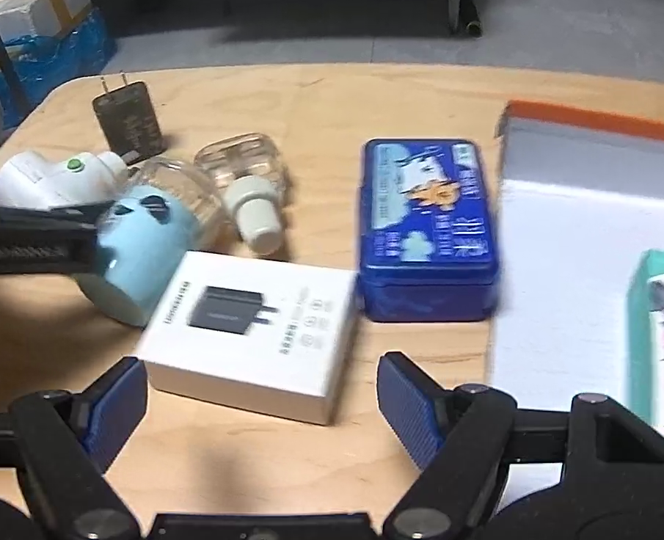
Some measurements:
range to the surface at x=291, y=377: 0.186 meters
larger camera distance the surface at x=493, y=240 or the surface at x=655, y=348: the surface at x=493, y=240
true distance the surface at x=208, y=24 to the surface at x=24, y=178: 1.374 meters
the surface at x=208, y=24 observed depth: 1.428 meters
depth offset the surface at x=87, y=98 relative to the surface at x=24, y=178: 0.157 meters
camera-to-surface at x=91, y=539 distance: 0.053 meters
